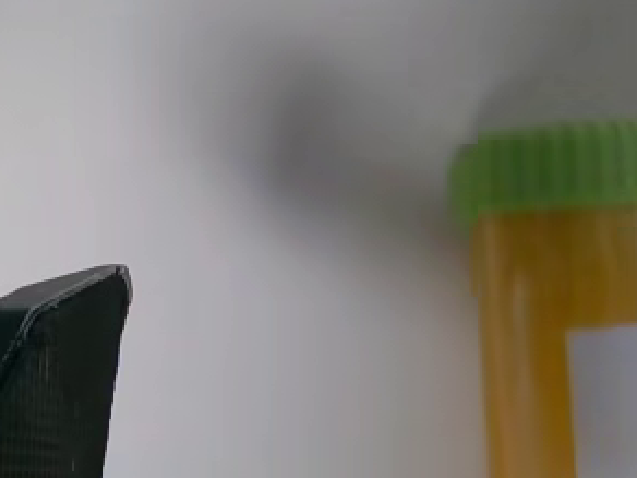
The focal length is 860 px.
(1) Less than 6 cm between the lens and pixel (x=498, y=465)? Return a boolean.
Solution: false
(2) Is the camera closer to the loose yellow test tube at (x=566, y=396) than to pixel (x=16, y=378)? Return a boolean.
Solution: false
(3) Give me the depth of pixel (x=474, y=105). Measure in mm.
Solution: 150 mm
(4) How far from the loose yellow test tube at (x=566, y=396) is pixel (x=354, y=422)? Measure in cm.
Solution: 3.7 cm
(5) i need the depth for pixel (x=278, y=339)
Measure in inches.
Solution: 5.9 in
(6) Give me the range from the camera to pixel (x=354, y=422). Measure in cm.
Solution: 15.0 cm
